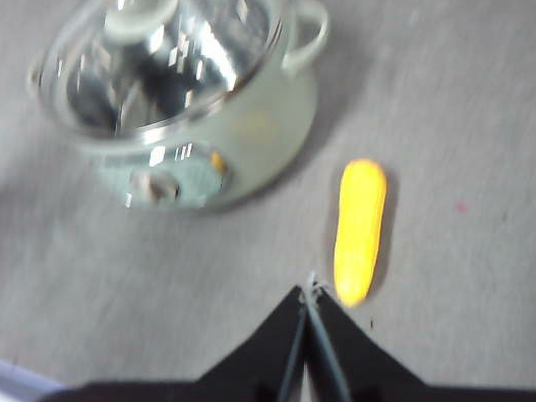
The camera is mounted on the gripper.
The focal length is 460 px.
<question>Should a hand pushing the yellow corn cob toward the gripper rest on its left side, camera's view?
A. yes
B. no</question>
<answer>B. no</answer>
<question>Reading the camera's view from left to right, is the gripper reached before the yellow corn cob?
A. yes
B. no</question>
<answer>A. yes</answer>
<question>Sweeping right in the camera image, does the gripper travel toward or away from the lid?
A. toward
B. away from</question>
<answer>B. away from</answer>
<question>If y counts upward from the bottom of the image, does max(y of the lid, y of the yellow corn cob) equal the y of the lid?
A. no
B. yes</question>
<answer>B. yes</answer>
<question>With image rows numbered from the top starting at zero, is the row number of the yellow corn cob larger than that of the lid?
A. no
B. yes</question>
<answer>B. yes</answer>
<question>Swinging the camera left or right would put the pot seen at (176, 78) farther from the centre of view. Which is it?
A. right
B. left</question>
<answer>A. right</answer>
